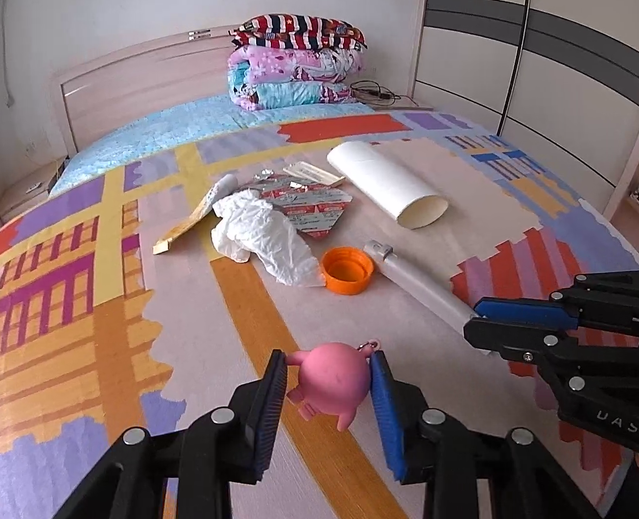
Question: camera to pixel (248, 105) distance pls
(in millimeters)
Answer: 1325 millimeters

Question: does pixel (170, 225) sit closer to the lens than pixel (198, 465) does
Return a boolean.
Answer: false

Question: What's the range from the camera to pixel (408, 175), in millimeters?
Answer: 221 millimeters

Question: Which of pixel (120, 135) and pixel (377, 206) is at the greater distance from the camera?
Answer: pixel (120, 135)

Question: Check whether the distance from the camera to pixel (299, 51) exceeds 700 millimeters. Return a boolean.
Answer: true

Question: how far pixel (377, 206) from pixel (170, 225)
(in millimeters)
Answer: 166 millimeters

